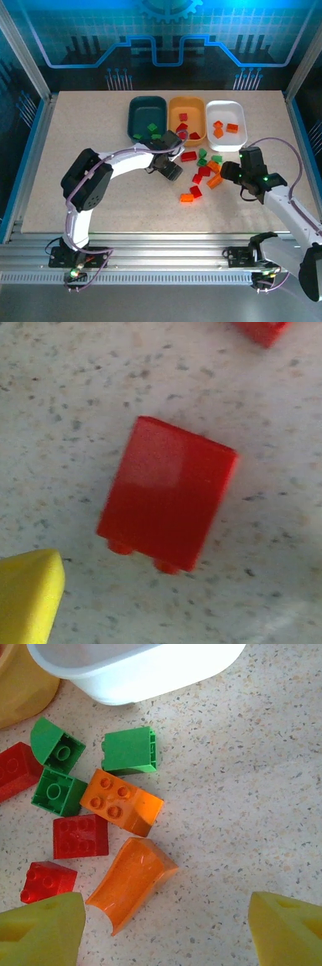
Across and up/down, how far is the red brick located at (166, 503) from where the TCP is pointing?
left by 9 mm and up by 15 mm

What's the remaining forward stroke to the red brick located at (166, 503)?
approx. 10 mm

